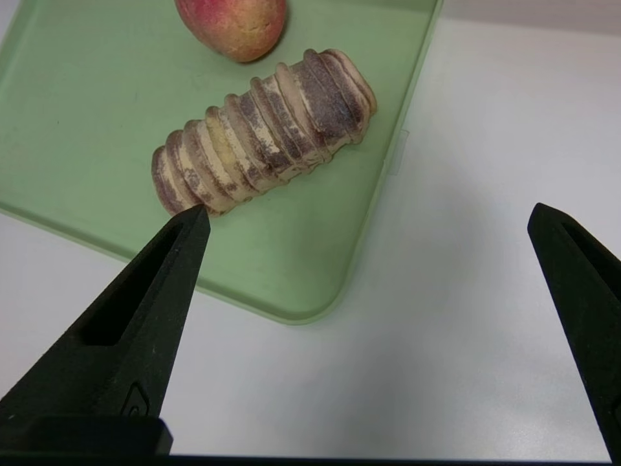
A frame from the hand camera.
**what depth is the roll at [263, 130] at
Options: 25.3cm | 13.5cm**
25.3cm

**Quick one: depth of the surface at [222, 395]?
Options: 51.2cm | 14.2cm | 26.9cm**
26.9cm

**For the surface at [161, 313] and the surface at [115, 241], whose distance to the camera is larger?
Options: the surface at [115, 241] | the surface at [161, 313]**
the surface at [115, 241]

**How far away does the surface at [255, 238] sit from the point where this was shot?
Options: 75.4cm | 46.3cm | 28.4cm**
28.4cm

